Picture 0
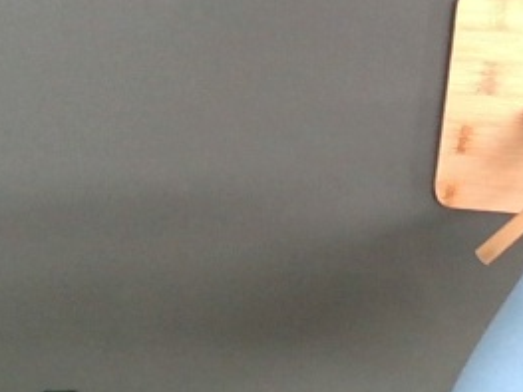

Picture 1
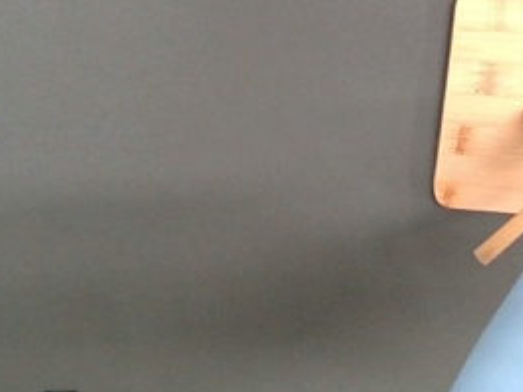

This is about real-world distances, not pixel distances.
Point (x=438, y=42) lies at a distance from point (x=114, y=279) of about 30.8 cm.
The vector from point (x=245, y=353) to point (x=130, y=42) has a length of 25.7 cm.
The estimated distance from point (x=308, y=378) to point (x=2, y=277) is 25.4 cm.
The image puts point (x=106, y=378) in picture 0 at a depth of 64.6 cm.
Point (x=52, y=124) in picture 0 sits 59.0 cm from the camera.
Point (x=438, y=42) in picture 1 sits 54.0 cm from the camera.
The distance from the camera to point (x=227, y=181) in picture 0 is 58.7 cm.
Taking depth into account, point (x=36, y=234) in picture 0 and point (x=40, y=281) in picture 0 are 3.9 cm apart.
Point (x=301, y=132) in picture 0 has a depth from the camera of 57.0 cm.
